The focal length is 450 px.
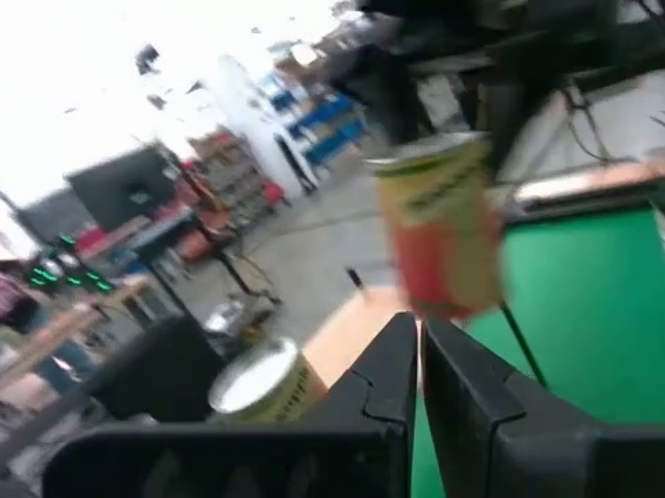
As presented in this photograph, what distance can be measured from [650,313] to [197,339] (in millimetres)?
2555

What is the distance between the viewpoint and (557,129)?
11.902ft

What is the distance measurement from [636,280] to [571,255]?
124 mm

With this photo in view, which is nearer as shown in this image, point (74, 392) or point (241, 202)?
point (74, 392)

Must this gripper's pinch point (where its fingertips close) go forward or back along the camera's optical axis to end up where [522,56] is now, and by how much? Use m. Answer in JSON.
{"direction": "forward", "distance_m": 0.113}

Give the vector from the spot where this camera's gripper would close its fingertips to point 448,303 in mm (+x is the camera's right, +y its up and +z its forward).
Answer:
(46, -12, 147)

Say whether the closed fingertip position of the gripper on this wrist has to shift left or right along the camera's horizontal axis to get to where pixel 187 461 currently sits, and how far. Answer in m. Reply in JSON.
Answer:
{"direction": "left", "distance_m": 0.032}

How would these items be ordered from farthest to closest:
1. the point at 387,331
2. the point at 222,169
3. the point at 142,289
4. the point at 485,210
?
the point at 222,169
the point at 142,289
the point at 485,210
the point at 387,331

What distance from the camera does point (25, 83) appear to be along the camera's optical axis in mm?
4306

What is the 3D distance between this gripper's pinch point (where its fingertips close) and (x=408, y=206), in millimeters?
140

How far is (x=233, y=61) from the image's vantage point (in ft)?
18.849

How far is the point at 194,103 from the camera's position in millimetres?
5601

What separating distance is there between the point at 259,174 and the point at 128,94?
71.76 inches

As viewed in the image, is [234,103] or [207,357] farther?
[234,103]

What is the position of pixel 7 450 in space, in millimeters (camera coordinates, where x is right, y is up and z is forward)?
(-1659, -1037, 2454)

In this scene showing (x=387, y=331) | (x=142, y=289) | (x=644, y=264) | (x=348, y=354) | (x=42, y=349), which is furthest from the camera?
(x=142, y=289)

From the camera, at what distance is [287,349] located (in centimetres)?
32.3

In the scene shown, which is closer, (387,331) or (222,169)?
(387,331)

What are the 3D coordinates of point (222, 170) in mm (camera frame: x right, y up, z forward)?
(-1369, 985, 5828)

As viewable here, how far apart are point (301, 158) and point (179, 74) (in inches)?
69.72

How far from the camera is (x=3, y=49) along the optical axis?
4200 mm

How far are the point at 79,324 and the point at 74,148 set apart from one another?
98.79 inches

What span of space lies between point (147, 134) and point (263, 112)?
61.94 inches

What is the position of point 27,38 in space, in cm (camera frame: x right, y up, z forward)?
(-272.9, 189.9, 431.5)

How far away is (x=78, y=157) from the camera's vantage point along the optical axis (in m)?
4.544

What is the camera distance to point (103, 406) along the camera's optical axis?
236.4 centimetres

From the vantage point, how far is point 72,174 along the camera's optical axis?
112.12 inches
